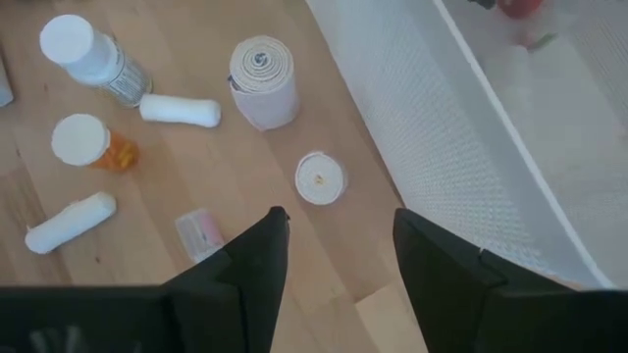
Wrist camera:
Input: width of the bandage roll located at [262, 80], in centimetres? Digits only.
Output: 5.3
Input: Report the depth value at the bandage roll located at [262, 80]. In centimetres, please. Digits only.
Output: 24.8
